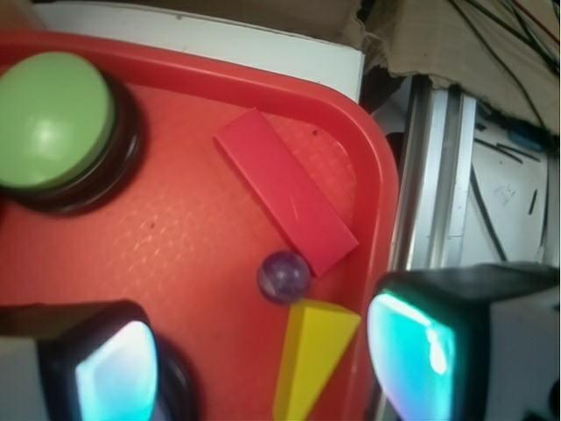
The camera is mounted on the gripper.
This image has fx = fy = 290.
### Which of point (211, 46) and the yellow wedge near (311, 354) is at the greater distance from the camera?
point (211, 46)

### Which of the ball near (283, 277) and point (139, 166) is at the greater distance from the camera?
point (139, 166)

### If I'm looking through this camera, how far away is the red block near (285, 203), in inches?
5.9

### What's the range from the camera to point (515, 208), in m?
0.172

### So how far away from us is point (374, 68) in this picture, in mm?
184

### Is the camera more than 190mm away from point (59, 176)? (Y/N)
N

